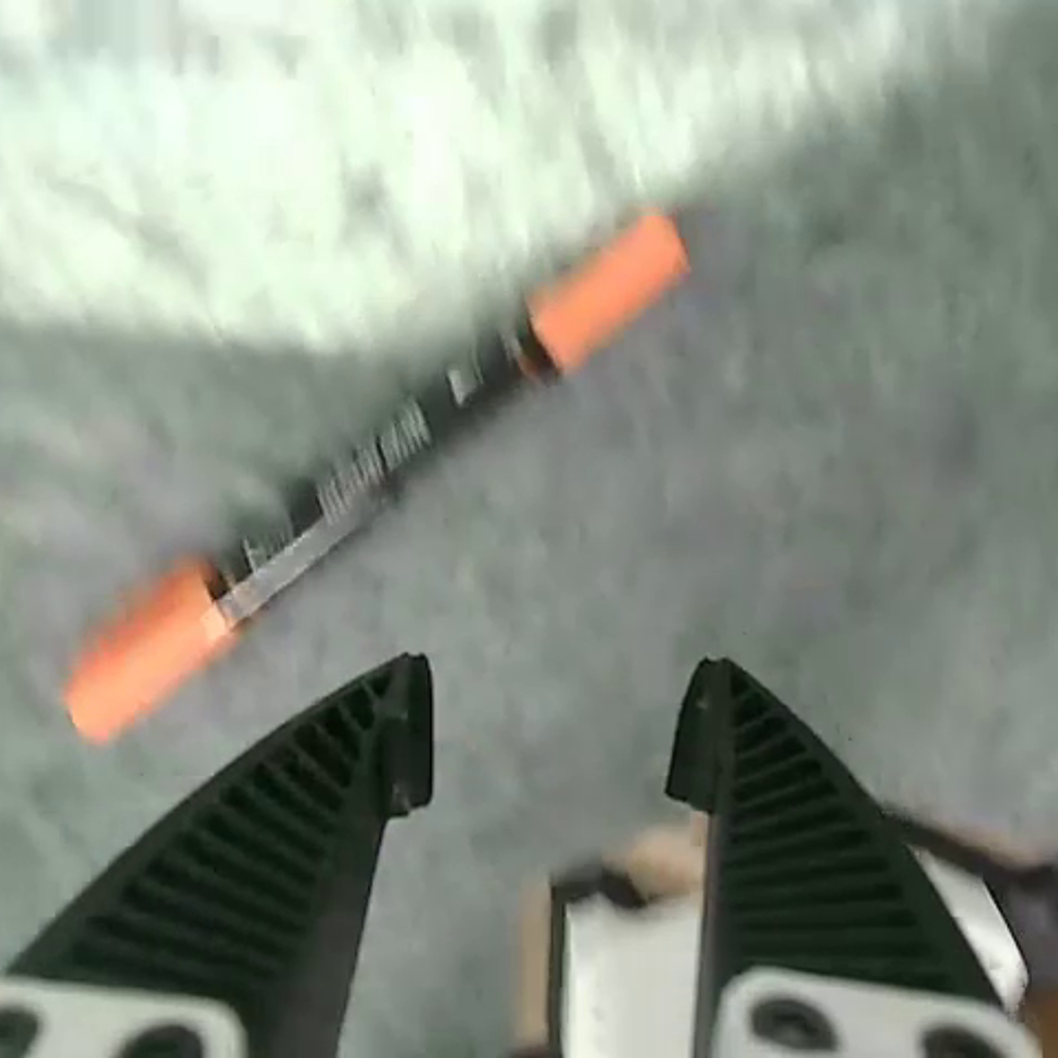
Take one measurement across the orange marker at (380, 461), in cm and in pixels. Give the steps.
Physical size ≈ 13.9 cm
Edges: (68, 711), (676, 225)
Apparent size = √((676 − 68)² + (711 − 225)²) = 778 px
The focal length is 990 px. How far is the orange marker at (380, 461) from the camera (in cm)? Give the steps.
Depth = focal length × physical size / apparent size = 990 × 13.9 / 778 = 17.7 cm
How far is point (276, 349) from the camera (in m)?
0.17
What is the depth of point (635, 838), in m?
0.23
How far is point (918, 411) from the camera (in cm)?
17.8
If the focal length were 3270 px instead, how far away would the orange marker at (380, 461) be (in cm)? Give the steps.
Depth = focal length × physical size / apparent size = 3270 × 13.9 / 778 = 58.4 cm
